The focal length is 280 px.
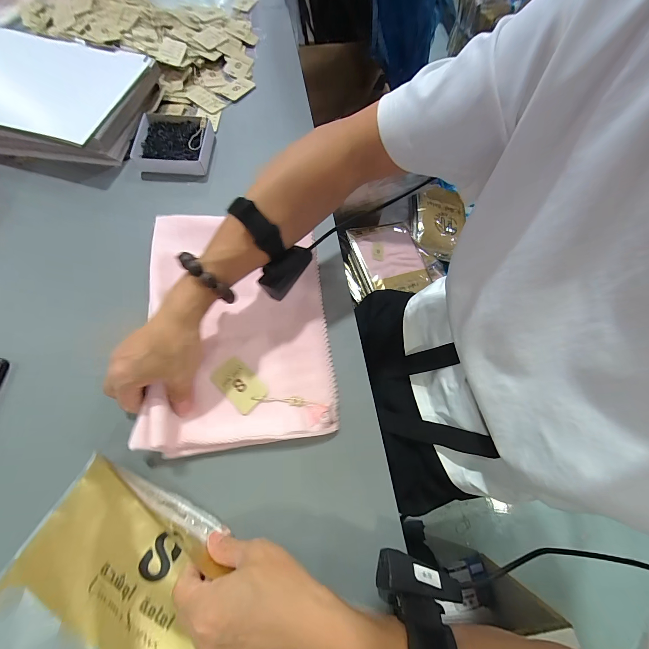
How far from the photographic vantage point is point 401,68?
1005 mm

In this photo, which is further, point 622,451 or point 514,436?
point 514,436

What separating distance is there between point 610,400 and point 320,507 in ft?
0.931

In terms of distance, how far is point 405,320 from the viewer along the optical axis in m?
0.481

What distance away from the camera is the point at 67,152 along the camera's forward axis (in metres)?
0.454

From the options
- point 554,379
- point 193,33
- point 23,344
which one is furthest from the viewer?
point 193,33

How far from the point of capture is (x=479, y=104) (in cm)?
21.0

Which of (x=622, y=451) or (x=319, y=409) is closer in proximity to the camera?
(x=622, y=451)

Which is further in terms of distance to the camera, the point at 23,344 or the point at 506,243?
the point at 23,344

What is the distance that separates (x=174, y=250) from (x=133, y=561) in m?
0.353

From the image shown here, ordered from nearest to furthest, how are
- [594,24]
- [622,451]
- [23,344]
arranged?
1. [594,24]
2. [622,451]
3. [23,344]

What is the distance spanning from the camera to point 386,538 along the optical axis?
293 millimetres

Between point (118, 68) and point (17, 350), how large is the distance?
1.611 ft

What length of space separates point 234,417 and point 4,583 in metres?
0.252

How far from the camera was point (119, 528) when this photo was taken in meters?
0.294

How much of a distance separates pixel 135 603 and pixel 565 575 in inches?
41.72

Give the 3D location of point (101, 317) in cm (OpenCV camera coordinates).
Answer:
(-29.8, -0.9, 38.1)

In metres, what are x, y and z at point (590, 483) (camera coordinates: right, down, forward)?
(0.219, 0.131, 0.230)

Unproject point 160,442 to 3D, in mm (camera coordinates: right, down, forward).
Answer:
(-159, 115, 278)

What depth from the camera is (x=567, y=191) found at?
7.92 inches

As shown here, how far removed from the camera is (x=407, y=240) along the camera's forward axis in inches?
39.93

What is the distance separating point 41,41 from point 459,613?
5.128 ft

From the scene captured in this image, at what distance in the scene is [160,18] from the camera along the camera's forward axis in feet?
1.690
